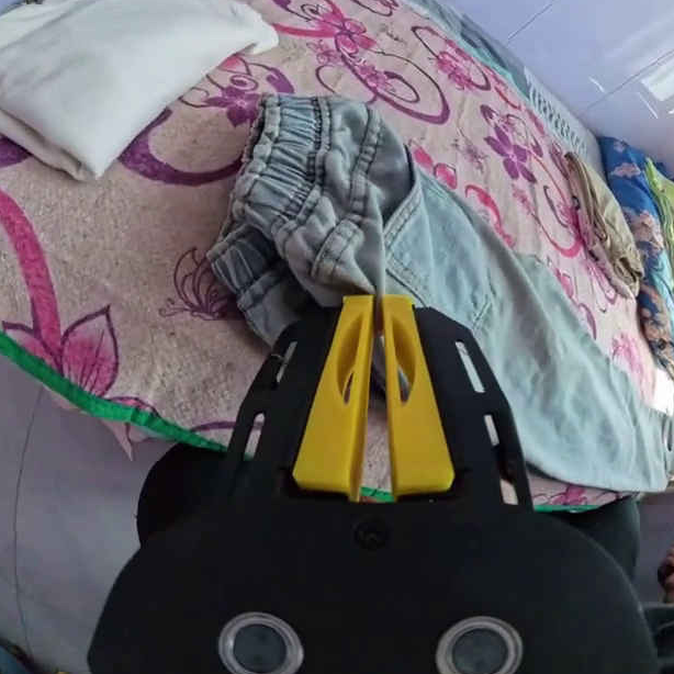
distance camera the spot at (609, 161)
[a] 20 inches [b] 42 inches

[b]

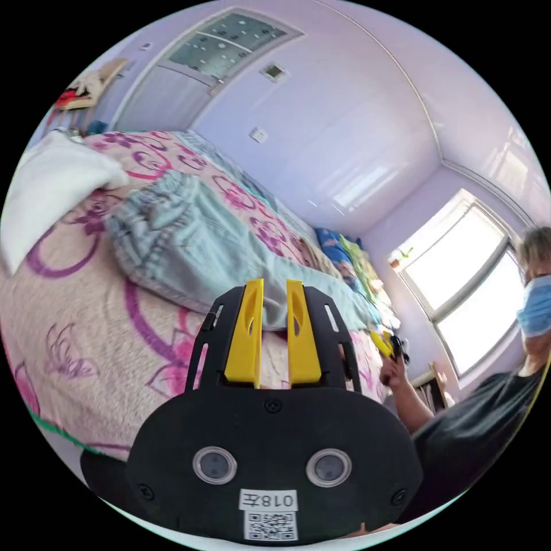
distance camera the spot at (296, 210)
[a] 35 inches [b] 153 inches [c] 17 inches [d] 73 inches

[d]

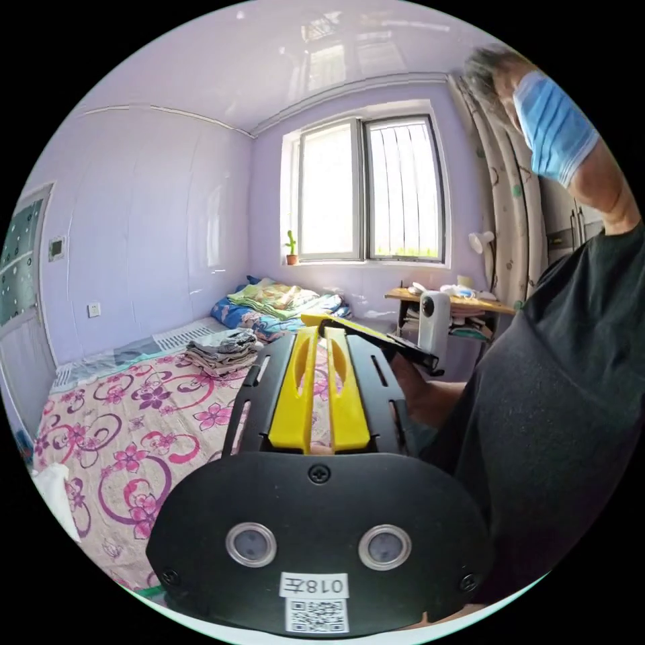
distance camera the spot at (373, 188)
[a] 36 inches [b] 20 inches [c] 63 inches

[c]

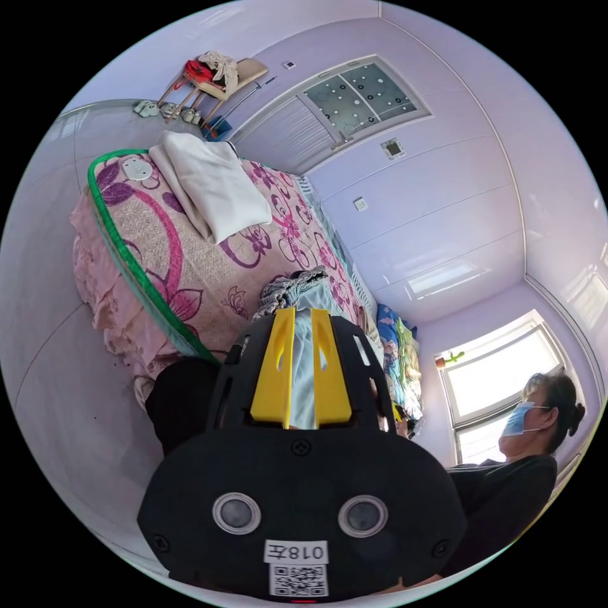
distance camera the spot at (396, 304)
[a] 26 inches [b] 49 inches [c] 14 inches [d] 91 inches

[d]

